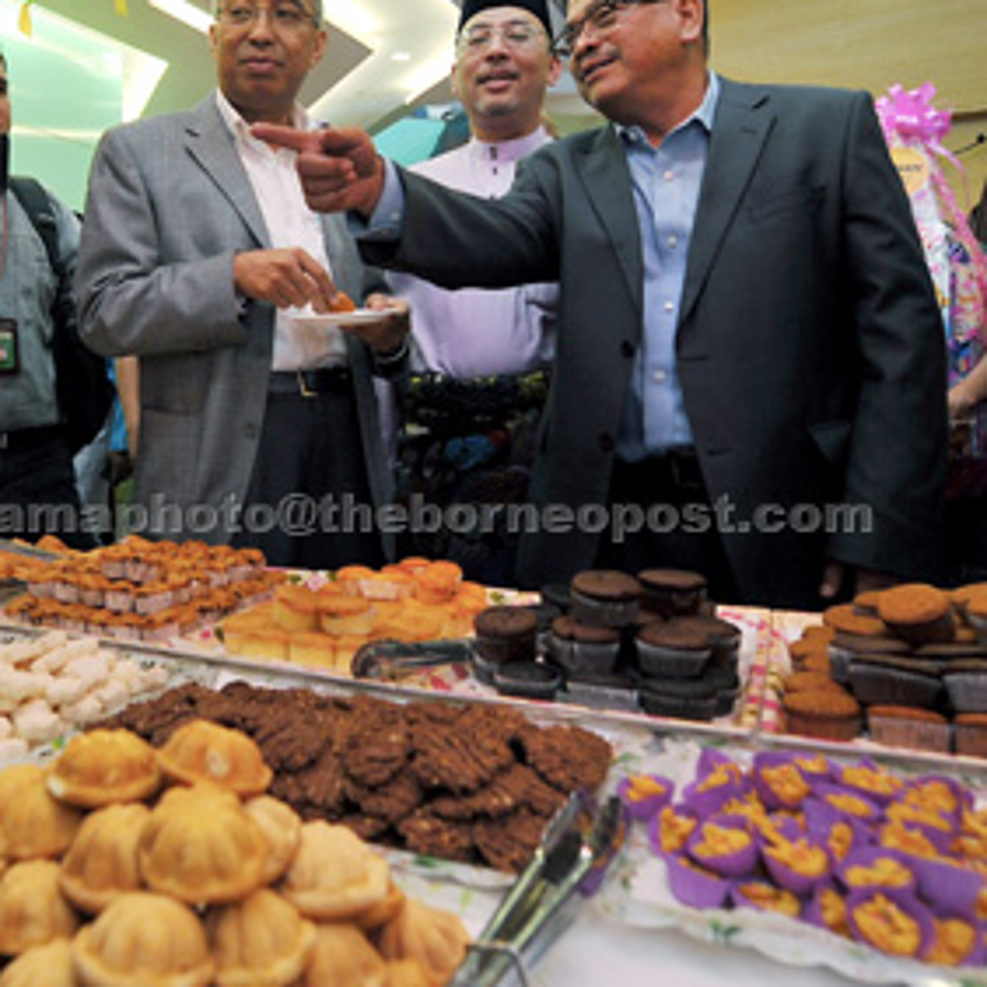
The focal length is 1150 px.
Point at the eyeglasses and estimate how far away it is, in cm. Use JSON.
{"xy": [607, 15], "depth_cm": 135.5}
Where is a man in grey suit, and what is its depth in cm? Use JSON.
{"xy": [701, 306], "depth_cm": 135.0}
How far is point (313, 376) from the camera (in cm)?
155.7
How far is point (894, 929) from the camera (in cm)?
61.9
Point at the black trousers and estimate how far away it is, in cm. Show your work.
Pixel: (656, 530)
Edge pixels: (621, 460), (722, 603)
Size in the image = sqrt((722 - 621)^2 + (603 - 460)^2) = 175 px
True size ≈ 21.2 cm
Depth = focal length * true size / size in the image = 1150 * 21.2 / 175 = 139.3 cm
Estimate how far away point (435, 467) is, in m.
1.69
